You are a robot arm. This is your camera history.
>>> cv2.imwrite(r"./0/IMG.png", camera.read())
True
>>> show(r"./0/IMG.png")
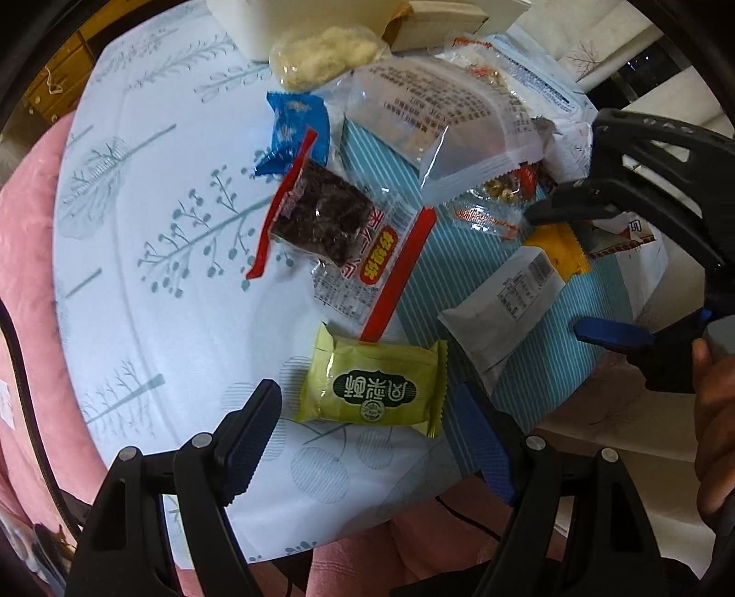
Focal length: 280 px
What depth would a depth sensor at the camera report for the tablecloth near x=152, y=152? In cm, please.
Maybe 13.2 cm.
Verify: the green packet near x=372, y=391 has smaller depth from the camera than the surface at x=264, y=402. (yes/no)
no
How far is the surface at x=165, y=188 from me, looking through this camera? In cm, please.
It's about 13.3 cm away.
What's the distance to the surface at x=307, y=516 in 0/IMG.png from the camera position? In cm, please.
Its depth is about 13.0 cm.
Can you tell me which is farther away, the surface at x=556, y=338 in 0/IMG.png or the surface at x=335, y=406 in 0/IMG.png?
The surface at x=556, y=338 in 0/IMG.png is farther.
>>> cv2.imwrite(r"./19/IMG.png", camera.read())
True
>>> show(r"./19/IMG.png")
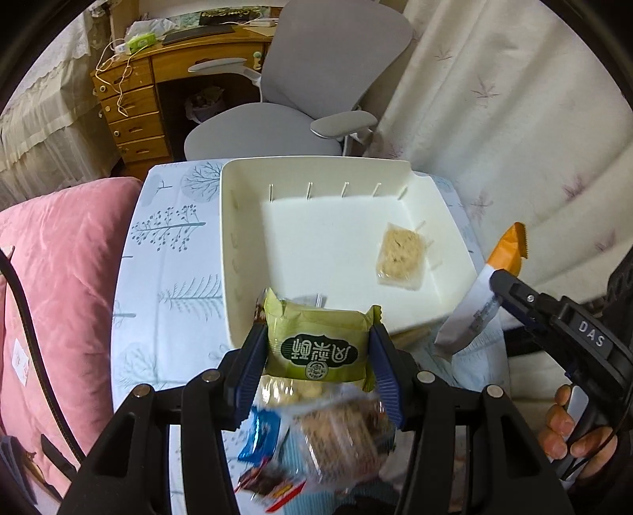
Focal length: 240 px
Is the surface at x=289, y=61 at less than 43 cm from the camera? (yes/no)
no
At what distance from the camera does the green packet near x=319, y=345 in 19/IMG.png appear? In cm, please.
About 10.7 cm.
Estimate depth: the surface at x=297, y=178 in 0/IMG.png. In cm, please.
It's roughly 11.1 cm from the lens.
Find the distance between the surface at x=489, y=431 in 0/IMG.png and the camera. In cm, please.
Roughly 7.8 cm.
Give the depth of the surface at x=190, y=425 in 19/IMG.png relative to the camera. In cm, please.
Around 5.1 cm.
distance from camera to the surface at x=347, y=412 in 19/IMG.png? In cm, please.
It's about 23.8 cm away.
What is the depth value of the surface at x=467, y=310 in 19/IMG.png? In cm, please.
17.0 cm.
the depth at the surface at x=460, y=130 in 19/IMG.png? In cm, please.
It's roughly 38.9 cm from the lens.
